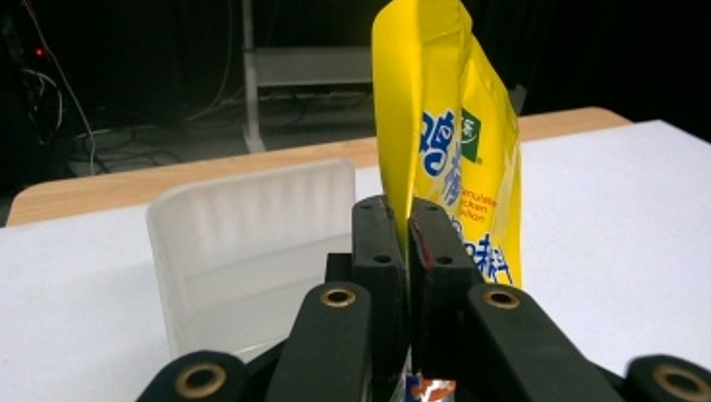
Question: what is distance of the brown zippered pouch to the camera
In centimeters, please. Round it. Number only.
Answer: brown zippered pouch not visible

Question: Estimate the camera's range to the glossy yellow foil-like pouch. In centimeters, please. Round it. Number only.
Answer: 13

